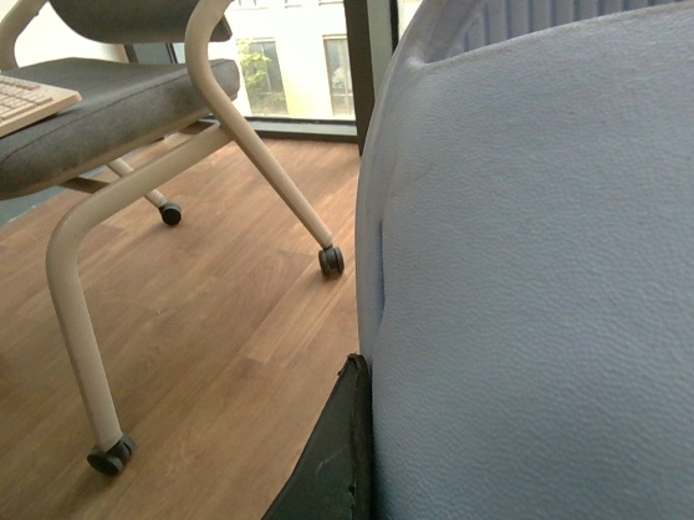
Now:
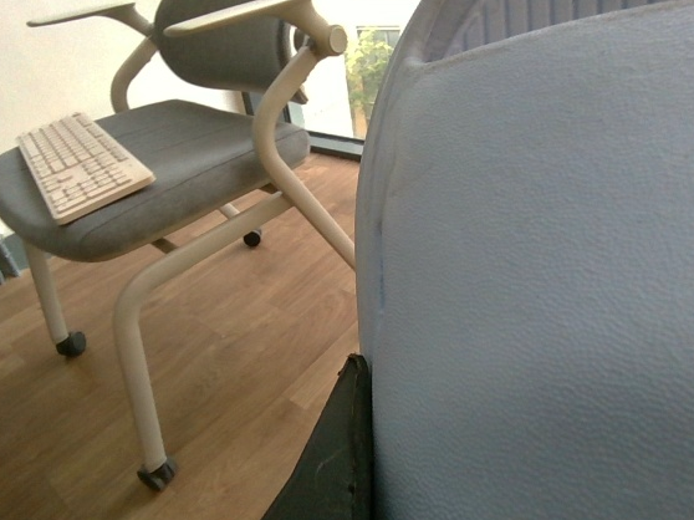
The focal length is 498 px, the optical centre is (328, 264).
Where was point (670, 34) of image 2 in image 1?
on the gripper
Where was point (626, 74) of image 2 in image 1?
on the gripper
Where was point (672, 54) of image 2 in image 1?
on the gripper
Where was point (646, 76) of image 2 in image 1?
on the gripper
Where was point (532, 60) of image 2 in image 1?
on the gripper
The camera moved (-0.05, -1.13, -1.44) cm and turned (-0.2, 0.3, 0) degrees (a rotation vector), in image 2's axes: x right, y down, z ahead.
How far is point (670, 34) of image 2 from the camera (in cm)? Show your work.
Same point in image 1: it moves with the camera, so can't triangulate
Depth by eye ≈ 6.5 cm
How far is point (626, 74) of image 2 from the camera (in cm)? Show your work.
Same point in image 1: it moves with the camera, so can't triangulate
Depth by eye ≈ 6.5 cm
